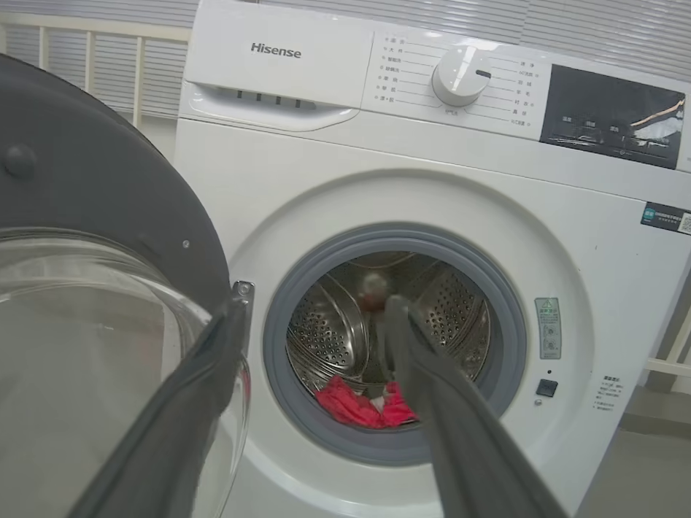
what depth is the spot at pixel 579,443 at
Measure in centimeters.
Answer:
47.3 centimeters
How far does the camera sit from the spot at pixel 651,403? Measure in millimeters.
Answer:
1378 millimeters
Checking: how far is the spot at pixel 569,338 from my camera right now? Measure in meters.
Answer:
0.457 meters
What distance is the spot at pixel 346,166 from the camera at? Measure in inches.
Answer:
15.5 inches
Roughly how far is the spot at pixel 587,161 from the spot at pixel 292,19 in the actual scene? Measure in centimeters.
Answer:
34.9 centimeters
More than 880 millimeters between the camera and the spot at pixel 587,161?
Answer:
No
